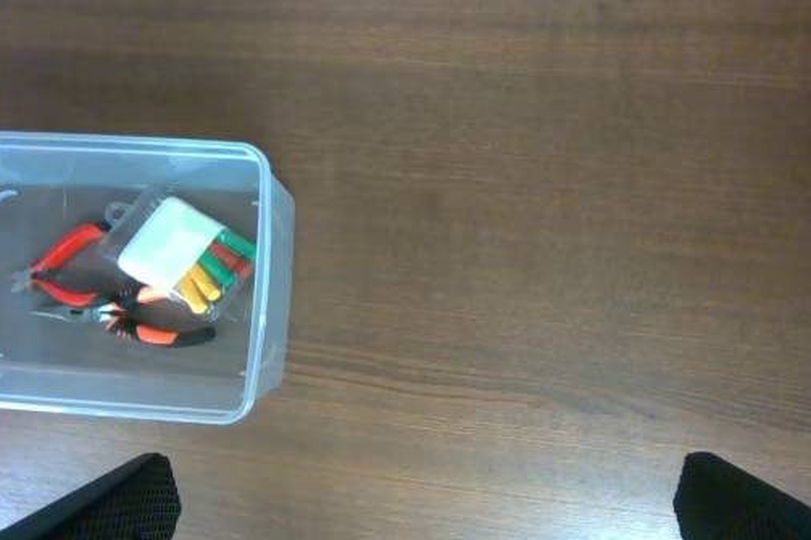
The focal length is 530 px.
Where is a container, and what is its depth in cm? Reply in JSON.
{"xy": [7, 187], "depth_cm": 46.0}
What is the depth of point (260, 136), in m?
0.450
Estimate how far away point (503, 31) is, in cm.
44.1
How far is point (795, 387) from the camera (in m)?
0.409
